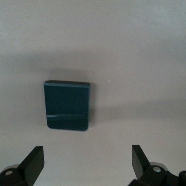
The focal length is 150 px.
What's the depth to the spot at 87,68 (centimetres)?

23.2cm

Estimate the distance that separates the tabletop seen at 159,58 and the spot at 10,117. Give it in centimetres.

27.2cm

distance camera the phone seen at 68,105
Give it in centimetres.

24.0cm

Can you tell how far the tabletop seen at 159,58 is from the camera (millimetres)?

217mm

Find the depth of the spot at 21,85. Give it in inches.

9.9in

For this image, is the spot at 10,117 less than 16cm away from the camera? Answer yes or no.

no

